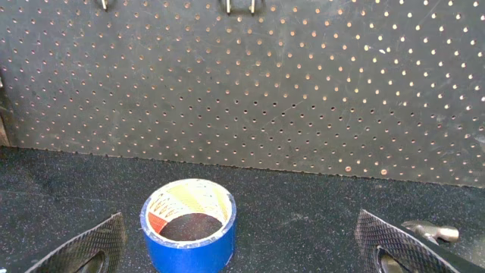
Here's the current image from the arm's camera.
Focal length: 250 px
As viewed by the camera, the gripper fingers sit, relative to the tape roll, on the right.
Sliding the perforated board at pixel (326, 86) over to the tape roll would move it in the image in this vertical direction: down.
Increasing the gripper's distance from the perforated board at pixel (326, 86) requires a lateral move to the left.
